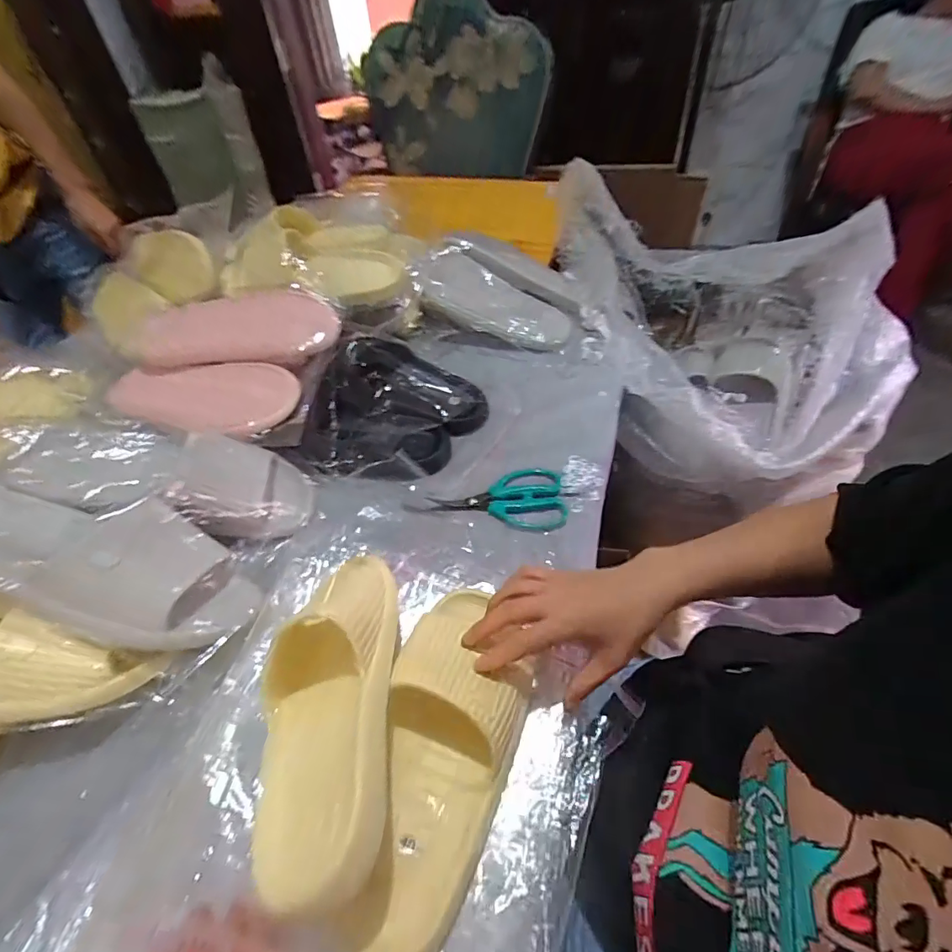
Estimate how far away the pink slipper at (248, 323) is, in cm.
60.8
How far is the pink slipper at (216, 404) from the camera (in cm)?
57.1
